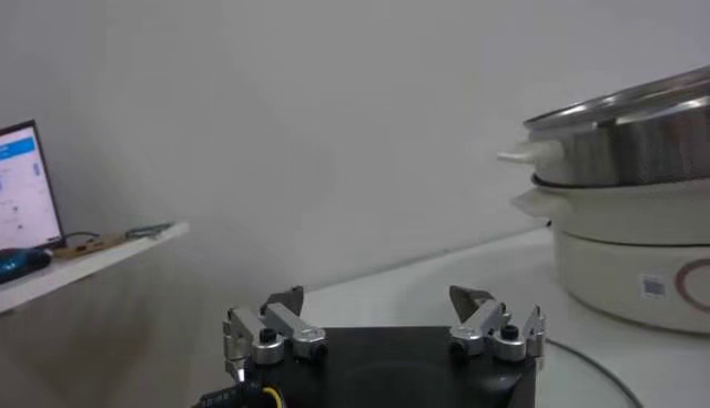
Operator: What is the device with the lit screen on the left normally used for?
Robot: Displaying computer content
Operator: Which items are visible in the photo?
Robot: Gripper, white and silver cooking appliance, cable, table, screen, shelf
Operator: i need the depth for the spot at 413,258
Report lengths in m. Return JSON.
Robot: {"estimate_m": 0.748}
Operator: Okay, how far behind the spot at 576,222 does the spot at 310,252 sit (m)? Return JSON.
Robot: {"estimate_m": 0.375}
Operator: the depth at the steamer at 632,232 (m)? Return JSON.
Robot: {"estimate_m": 0.334}
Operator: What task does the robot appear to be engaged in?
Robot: Approaching a tabletop with an open, empty gripper
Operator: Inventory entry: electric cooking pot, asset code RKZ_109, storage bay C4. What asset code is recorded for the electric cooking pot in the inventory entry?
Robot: RKZ_109
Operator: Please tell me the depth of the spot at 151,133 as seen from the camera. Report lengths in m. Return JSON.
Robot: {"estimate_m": 0.744}
